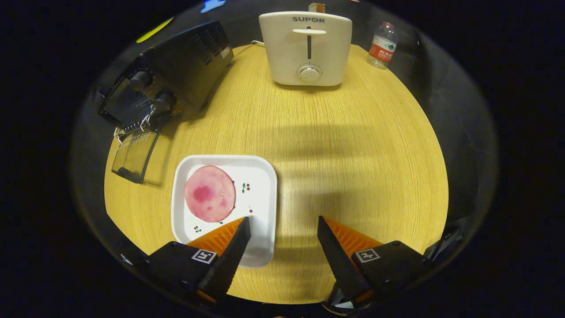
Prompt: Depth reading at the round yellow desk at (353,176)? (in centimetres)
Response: 14.6

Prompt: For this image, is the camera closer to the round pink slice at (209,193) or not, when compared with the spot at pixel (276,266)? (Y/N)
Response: N

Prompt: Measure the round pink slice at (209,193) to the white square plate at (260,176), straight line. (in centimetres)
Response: 7.2

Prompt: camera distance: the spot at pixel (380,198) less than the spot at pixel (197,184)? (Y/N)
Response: Y

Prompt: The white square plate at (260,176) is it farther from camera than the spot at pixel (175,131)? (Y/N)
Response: N

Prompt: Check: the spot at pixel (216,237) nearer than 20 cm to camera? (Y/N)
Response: Y

